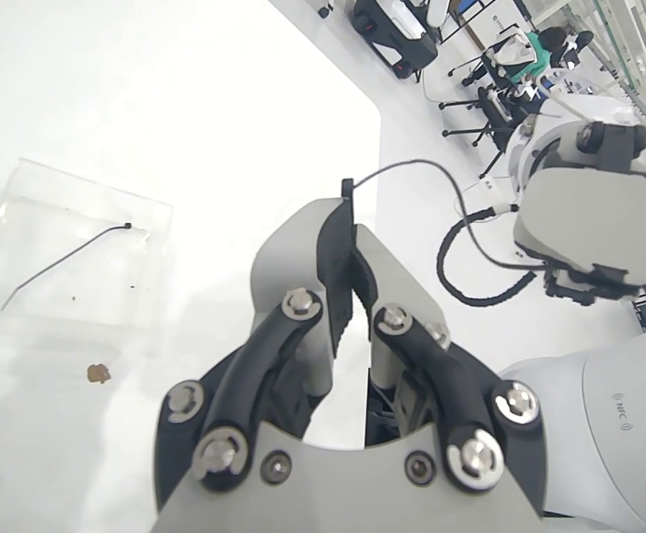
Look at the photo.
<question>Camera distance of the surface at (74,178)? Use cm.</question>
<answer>approximately 26 centimeters</answer>
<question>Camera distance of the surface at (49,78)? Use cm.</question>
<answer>approximately 27 centimeters</answer>
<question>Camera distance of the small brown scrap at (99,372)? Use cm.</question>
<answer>approximately 24 centimeters</answer>
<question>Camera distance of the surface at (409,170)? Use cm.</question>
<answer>approximately 233 centimeters</answer>
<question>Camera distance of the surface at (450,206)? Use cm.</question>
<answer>approximately 257 centimeters</answer>
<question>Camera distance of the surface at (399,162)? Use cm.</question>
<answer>approximately 223 centimeters</answer>
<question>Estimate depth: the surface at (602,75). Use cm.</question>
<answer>approximately 439 centimeters</answer>
